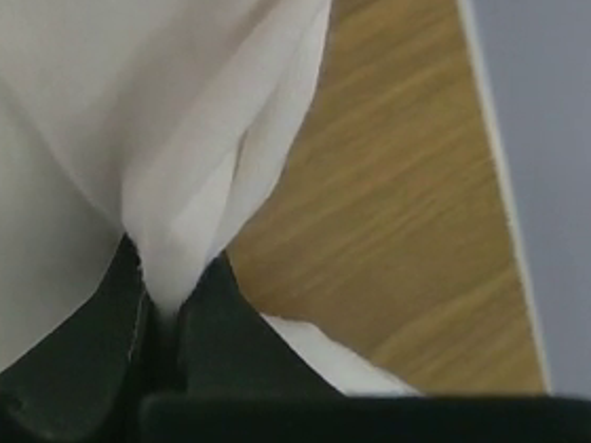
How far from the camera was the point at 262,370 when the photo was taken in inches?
3.40

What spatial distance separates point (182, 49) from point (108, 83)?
15 mm

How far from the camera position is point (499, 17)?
0.239m

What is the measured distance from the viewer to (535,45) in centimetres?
23.6

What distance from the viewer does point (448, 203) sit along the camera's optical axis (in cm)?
22.6

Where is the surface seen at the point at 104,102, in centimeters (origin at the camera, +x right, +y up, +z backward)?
(-3.6, 2.3, -15.4)

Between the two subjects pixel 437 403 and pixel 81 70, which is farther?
pixel 81 70

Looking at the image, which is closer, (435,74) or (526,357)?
(435,74)

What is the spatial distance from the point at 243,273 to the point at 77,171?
0.170 feet

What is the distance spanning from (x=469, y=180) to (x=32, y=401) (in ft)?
0.560

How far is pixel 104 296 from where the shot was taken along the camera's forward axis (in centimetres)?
11.0

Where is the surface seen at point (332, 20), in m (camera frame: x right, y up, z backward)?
(0.008, 0.047, -0.192)

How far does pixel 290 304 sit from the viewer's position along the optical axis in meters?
0.205

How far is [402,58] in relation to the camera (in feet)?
0.675

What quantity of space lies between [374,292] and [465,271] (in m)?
0.032

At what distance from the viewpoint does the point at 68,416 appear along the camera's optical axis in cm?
7.1

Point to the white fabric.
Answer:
(226,152)

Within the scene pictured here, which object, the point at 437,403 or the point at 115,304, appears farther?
the point at 115,304
